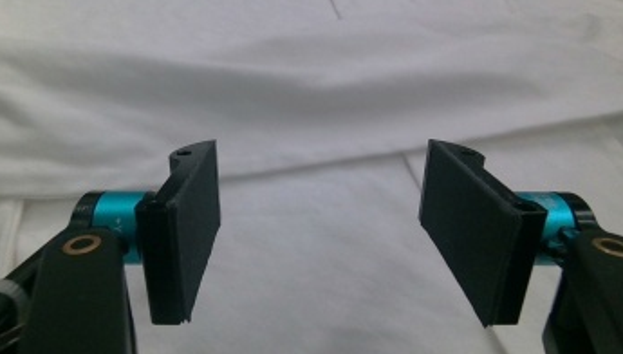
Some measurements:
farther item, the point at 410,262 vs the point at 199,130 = point at 199,130
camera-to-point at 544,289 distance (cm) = 16.1
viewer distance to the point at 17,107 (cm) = 18.4
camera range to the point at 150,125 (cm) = 18.8
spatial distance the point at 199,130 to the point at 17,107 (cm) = 9.2
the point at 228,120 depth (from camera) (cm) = 19.8
